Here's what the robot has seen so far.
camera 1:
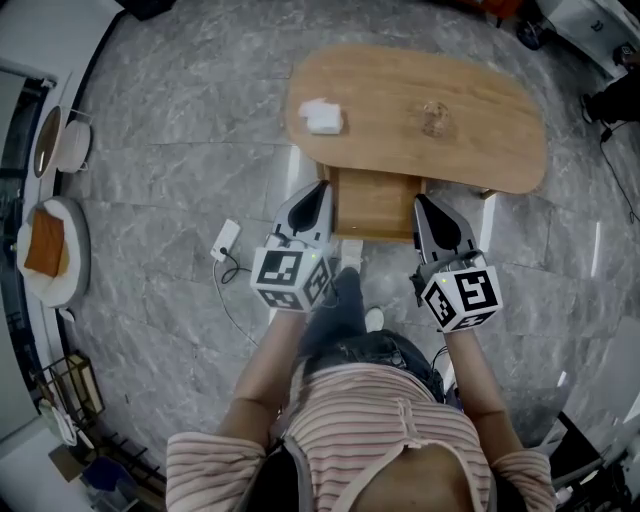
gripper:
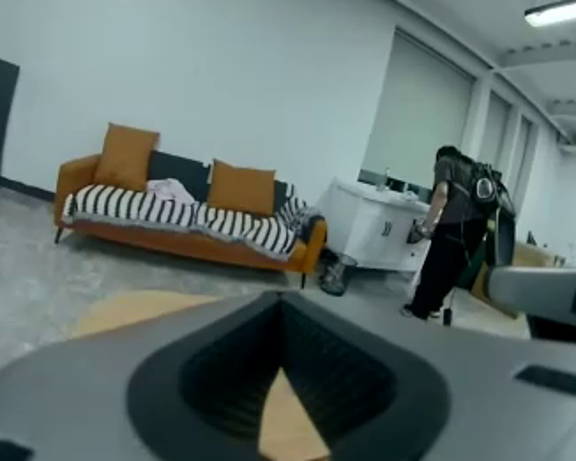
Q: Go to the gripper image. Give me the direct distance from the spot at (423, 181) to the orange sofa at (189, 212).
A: 2.66 meters
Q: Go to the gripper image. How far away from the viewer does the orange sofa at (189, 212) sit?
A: 1.63 meters
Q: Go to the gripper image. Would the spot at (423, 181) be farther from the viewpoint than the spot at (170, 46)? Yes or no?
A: Yes
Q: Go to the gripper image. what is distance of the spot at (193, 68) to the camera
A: 1.72 meters
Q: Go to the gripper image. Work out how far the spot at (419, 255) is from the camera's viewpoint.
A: 2.47 meters
